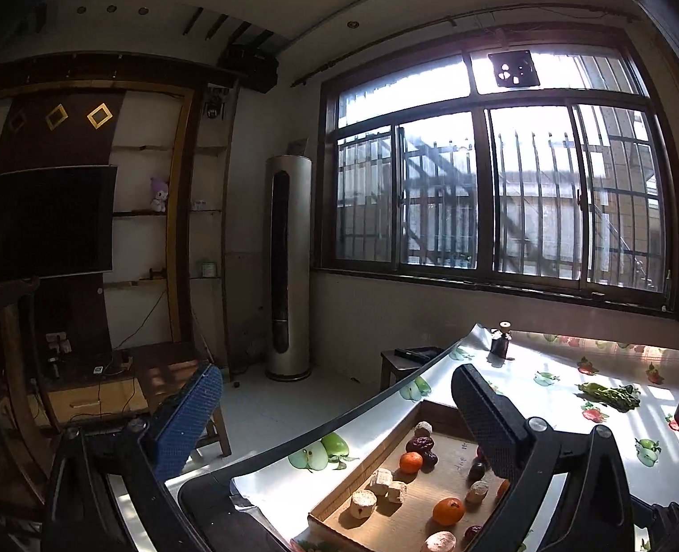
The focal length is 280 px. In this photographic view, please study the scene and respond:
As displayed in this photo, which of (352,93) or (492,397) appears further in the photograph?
(352,93)

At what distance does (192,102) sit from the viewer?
5.061 ft

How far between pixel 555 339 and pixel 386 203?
149.1 cm

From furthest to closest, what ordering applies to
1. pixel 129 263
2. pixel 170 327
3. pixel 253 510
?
pixel 170 327 > pixel 129 263 > pixel 253 510

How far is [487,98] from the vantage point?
1.28 metres

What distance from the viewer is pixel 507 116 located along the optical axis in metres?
1.23

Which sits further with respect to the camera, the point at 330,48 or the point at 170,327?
the point at 330,48

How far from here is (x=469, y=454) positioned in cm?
30.4

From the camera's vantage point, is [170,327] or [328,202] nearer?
[170,327]

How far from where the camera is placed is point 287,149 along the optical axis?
2.15 metres

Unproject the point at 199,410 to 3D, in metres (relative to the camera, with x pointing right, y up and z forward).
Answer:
(-0.050, -0.048, 0.081)

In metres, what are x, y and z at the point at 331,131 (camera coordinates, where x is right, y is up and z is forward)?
(-0.063, 1.251, 2.138)

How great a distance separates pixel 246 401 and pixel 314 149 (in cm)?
205.2

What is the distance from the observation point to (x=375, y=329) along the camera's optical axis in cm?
181.9

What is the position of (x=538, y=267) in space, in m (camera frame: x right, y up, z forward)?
(1.106, 0.058, 1.231)

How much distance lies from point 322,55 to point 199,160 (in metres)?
1.46

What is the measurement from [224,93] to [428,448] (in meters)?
2.44

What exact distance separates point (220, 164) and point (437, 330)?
186.6 cm

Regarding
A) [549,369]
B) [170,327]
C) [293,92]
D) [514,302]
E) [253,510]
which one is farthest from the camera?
[293,92]

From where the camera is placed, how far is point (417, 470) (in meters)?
0.28

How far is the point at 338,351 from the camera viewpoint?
206.2 cm

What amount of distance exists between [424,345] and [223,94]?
2.38 meters

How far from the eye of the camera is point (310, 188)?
213.0 cm
